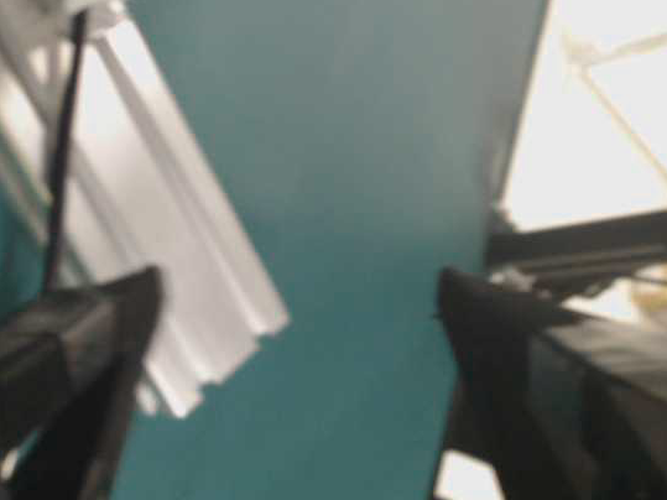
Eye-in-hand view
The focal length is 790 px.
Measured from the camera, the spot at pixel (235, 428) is 31.0 centimetres away.
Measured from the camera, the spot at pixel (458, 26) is 43.7 centimetres away.
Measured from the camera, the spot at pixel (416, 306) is 39.1 centimetres away.
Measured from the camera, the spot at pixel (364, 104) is 38.0 centimetres away.
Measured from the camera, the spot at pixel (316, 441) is 33.8 centimetres away.
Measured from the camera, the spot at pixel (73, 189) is 24.6 centimetres away.
